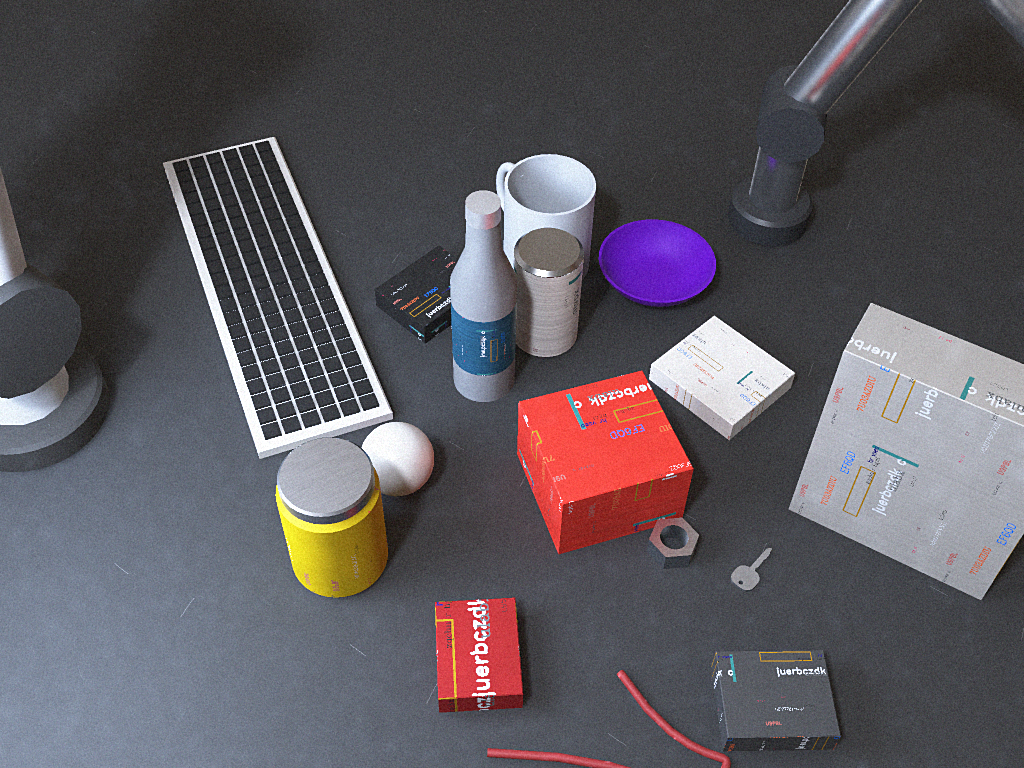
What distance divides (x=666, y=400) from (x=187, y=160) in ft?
2.016

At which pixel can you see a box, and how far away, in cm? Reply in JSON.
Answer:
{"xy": [721, 377], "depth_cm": 115.7}

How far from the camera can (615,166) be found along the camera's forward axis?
1387 mm

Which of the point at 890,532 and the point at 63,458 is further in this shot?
the point at 63,458

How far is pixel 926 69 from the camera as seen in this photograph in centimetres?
151.3

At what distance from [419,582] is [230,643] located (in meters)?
0.165

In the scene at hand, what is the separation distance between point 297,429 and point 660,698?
41.1 centimetres

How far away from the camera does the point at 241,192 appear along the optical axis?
1.325 metres

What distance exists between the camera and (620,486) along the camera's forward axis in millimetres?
1007

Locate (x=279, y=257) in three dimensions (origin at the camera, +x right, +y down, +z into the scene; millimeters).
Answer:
(-245, -133, 1266)

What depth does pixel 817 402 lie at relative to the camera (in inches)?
46.09

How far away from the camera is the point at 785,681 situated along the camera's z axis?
3.135 ft

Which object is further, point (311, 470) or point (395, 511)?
point (395, 511)

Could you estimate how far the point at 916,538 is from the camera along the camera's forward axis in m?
1.024

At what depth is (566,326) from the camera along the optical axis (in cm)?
117.0

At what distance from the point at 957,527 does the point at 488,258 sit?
0.450 metres

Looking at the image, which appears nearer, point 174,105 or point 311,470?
point 311,470

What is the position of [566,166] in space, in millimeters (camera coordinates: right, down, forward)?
(56, -223, 1235)
